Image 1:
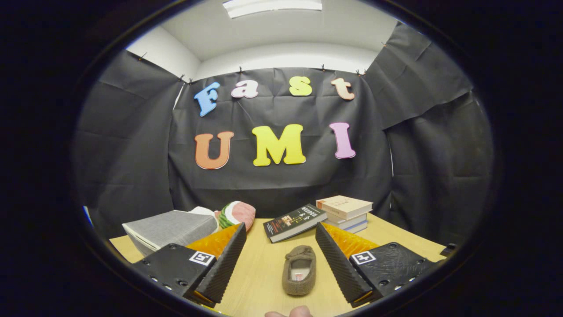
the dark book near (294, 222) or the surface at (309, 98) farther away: the surface at (309, 98)
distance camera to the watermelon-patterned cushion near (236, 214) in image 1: 560 millimeters
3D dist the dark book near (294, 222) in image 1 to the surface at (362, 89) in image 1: 1355 millimeters
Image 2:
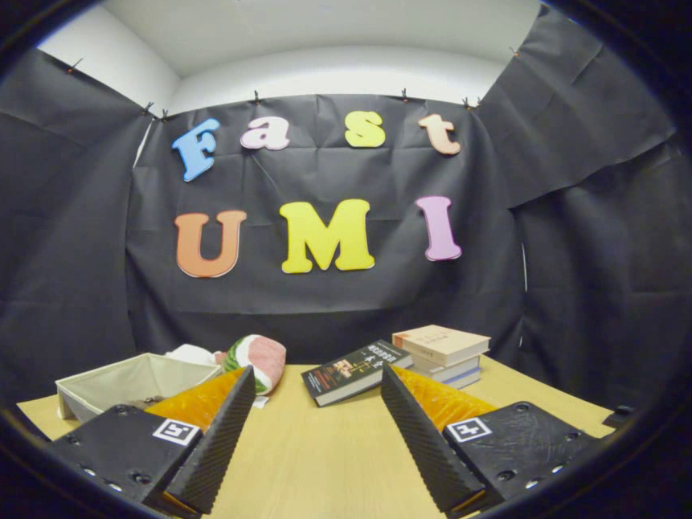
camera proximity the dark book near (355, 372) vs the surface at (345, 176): the dark book near (355, 372)
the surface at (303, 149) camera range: 1050 millimeters
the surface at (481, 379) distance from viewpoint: 548 millimeters
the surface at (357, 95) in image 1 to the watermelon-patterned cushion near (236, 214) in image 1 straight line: 1354 millimeters
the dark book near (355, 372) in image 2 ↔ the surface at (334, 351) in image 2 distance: 395 millimeters
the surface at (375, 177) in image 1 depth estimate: 921 millimeters
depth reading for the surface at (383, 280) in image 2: 991 millimeters
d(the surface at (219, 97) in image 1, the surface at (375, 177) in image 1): 1495 millimeters
